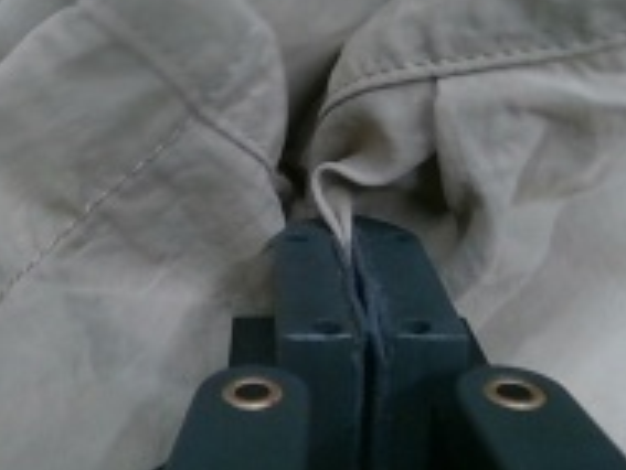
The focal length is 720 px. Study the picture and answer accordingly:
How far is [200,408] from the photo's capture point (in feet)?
0.22

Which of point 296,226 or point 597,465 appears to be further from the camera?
point 296,226

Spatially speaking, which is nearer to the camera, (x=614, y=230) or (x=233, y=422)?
(x=233, y=422)

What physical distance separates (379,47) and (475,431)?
0.211 feet

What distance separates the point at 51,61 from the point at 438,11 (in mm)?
58

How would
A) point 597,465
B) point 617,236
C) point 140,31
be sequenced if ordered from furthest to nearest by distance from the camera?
1. point 617,236
2. point 140,31
3. point 597,465

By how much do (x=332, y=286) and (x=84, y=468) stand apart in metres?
0.04

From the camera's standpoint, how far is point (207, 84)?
0.356ft

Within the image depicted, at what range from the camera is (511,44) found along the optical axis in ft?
0.35

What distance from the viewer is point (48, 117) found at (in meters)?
0.11

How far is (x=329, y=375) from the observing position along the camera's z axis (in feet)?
0.26

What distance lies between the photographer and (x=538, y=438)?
6.5cm

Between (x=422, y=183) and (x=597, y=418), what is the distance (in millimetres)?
45

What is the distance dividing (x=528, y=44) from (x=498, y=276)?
0.04 m

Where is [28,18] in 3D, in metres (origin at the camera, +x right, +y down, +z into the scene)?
(-0.046, -0.035, 0.113)

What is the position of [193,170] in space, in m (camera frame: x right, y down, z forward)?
(-0.019, -0.010, 0.110)

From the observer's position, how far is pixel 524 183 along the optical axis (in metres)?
0.11

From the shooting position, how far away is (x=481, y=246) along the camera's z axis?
110 millimetres

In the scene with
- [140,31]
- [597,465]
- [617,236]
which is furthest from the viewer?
[617,236]

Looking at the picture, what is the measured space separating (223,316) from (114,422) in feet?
0.08

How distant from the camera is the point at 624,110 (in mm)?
107

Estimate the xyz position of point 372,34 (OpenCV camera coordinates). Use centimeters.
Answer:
(0.9, -3.1, 11.2)
